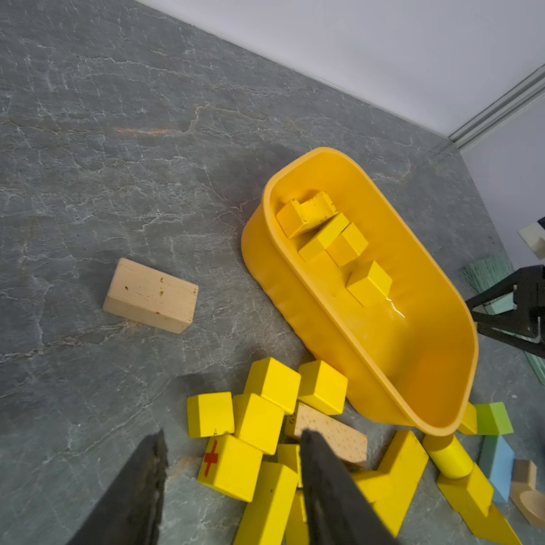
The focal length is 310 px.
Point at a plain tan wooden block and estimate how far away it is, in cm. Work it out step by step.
Location: (149, 296)
Edges: (111, 283), (193, 311)
Span in the image = sqrt((193 - 111)^2 + (311 - 283)^2) = 87 px
Real span ≈ 5.9 cm
Distance from the camera = focal length * real span / span in the image = 310 * 5.9 / 87 = 21.0 cm
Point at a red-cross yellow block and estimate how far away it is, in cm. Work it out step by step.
Location: (211, 418)
Edges: (187, 417), (232, 413)
Span in the image = sqrt((232 - 187)^2 + (417 - 413)^2) = 45 px
Real span ≈ 3.1 cm
Distance from the camera = focal length * real span / span in the image = 310 * 3.1 / 45 = 21.4 cm
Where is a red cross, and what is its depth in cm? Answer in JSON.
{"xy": [211, 457], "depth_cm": 20.9}
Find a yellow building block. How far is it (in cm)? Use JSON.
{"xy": [322, 381], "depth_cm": 25.2}
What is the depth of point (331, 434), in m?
0.256
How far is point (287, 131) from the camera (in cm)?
41.2
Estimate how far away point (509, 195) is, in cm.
60.5
